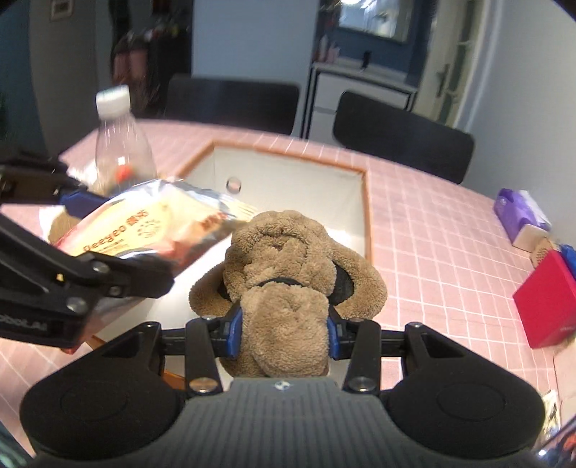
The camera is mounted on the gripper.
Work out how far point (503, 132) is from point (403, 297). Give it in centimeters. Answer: 77.3
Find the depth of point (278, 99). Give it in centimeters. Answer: 65.1
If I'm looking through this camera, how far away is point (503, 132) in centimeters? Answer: 62.1
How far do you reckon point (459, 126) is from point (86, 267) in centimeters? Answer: 130.5
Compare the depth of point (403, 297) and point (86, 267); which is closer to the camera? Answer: point (86, 267)
